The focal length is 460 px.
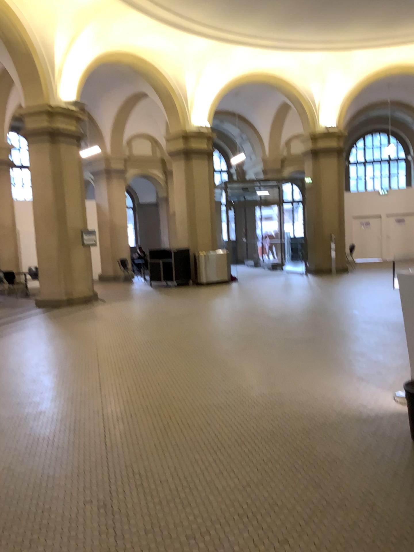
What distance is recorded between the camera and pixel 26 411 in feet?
13.8

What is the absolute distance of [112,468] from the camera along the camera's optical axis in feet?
10.2

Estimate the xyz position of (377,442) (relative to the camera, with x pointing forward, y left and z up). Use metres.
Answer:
(3.28, -1.20, -1.19)

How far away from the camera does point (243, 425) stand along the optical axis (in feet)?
12.1

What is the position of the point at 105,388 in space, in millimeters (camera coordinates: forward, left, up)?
(4703, 1042, -1160)

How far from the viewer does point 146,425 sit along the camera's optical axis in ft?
12.4

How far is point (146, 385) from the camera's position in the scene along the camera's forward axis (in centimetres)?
471

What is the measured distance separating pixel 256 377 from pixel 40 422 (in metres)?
2.12

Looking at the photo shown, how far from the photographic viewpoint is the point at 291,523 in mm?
2443

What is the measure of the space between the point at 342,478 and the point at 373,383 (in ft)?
6.00

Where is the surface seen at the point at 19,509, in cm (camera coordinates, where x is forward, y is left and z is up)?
(270, 110, -137)

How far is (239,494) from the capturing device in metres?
2.73

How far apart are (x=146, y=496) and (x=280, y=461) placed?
35.7 inches

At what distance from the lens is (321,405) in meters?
4.00

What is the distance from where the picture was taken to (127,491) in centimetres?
281
